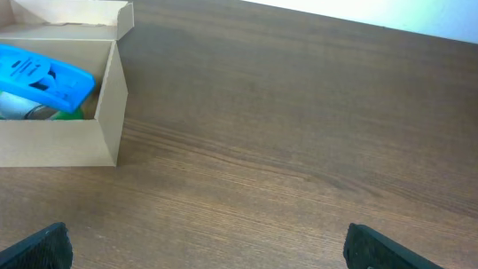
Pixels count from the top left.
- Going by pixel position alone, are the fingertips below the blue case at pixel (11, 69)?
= yes
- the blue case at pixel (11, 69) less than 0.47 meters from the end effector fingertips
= yes
